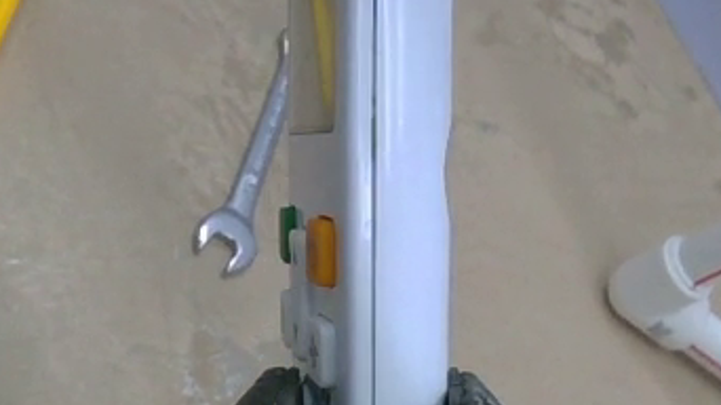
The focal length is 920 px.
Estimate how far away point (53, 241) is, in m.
0.317
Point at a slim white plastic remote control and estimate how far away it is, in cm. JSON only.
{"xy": [369, 17], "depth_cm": 11.9}
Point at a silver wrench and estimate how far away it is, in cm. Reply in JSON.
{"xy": [226, 224], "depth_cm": 35.8}
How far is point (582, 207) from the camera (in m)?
0.495
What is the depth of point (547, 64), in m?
0.533
